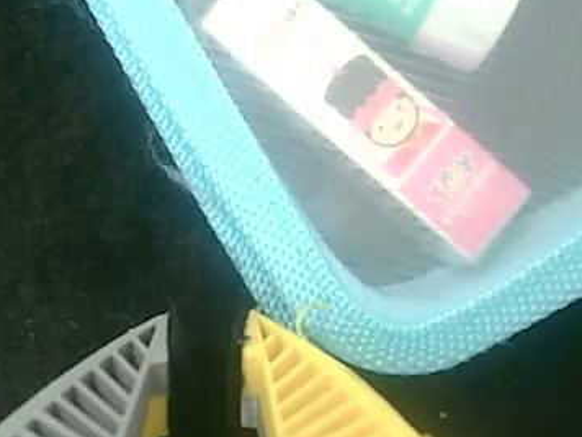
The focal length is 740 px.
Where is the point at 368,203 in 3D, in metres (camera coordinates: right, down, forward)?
(0.016, -0.003, 0.157)

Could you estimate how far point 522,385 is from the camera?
0.148m

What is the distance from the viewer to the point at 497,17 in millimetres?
164

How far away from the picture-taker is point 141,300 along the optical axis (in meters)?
0.158

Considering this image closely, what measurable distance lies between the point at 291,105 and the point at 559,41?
59 mm

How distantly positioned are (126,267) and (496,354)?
8.0 centimetres

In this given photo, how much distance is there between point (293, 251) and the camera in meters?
0.130

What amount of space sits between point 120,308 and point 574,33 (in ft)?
0.375

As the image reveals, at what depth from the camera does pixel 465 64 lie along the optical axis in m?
0.162

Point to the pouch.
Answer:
(156, 95)

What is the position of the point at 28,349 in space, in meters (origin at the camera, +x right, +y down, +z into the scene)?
(-0.057, 0.028, 0.158)

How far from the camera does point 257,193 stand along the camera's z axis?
0.141 meters

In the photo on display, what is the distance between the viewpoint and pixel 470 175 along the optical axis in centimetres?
15.7

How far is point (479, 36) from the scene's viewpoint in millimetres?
163

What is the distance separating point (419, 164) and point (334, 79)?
2.6 centimetres
